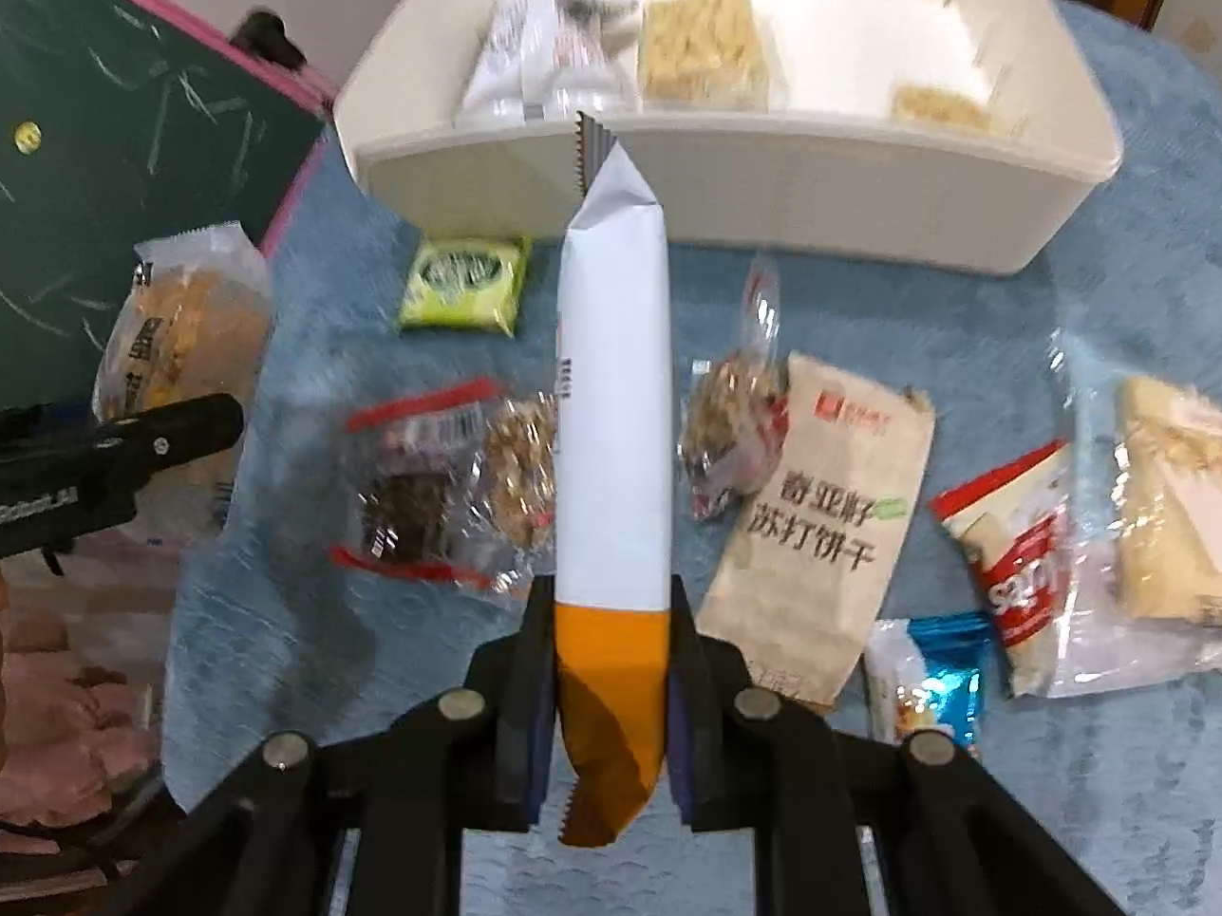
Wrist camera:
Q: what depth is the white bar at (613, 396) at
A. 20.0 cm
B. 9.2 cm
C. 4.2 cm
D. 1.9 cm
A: B
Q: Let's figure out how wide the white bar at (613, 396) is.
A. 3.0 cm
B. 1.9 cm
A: B
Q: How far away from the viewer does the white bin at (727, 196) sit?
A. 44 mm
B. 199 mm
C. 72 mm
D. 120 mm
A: B
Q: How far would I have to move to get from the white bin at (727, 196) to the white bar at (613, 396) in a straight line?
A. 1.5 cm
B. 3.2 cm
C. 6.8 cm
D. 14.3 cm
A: D
